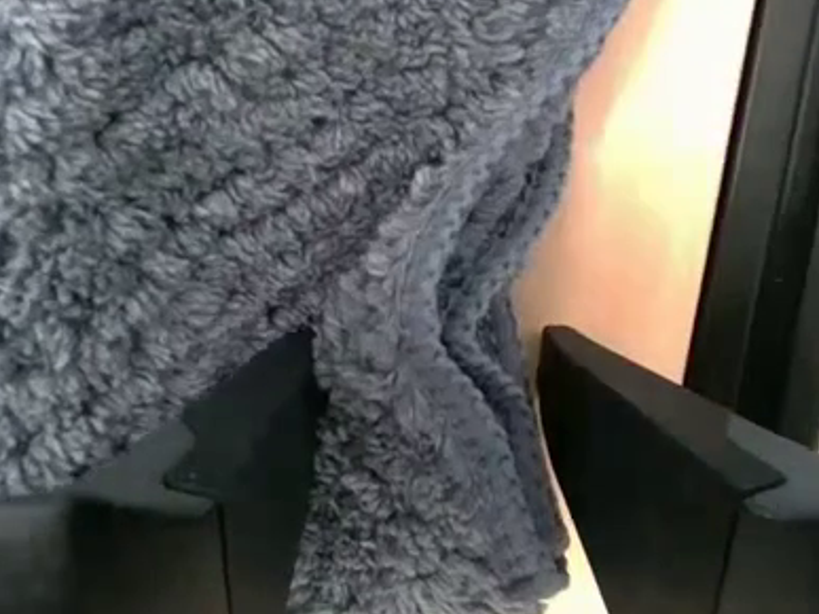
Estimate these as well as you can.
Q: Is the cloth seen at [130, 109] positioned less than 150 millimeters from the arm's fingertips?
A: yes
